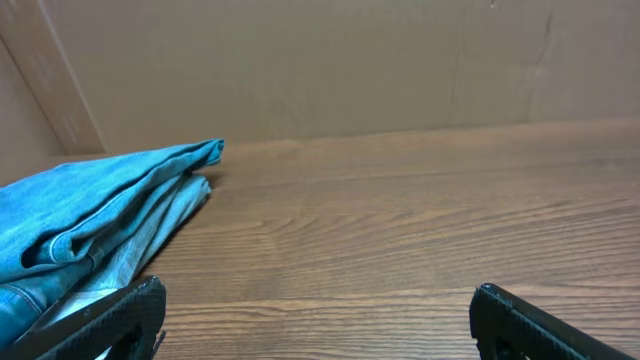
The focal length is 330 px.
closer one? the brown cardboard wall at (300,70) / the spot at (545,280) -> spot at (545,280)
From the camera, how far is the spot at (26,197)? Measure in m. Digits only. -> 0.37
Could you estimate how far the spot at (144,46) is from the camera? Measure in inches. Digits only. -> 21
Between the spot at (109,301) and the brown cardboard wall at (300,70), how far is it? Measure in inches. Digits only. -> 21
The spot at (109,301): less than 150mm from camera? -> Yep.
